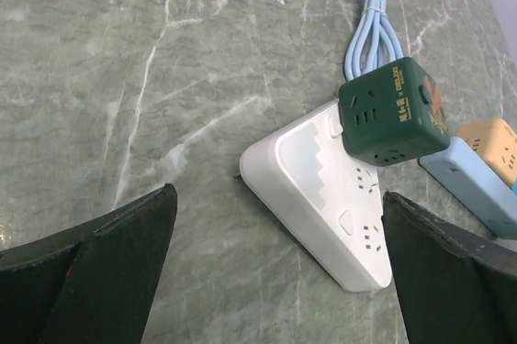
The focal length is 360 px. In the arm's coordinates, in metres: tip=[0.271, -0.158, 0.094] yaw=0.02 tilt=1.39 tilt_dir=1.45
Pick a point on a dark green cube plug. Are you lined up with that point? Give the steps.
Dark green cube plug: at (390, 106)
Where the gripper would land if lowered vertically: (196, 234)
Error right in the image ~ 0.086 m
Error up in the image ~ 0.079 m
Image right, in the arm's axes = (cos(yaw), sin(yaw)) = (cos(0.02), sin(0.02)) = (1.000, 0.020)
Image up, in the arm's axes = (-sin(yaw), cos(yaw)) = (-0.020, 1.000)
Move = error right * image right + error up * image up = 0.086 * (1.000, 0.020) + 0.079 * (-0.020, 1.000) = (0.084, 0.081) m
Goal = tip + move = (0.271, -0.158) + (0.084, 0.081) = (0.355, -0.077) m
Distance to move = sqrt(0.084**2 + 0.081**2) = 0.117 m
Lined up (within 0.02 m)? 0.117 >= 0.02, so no
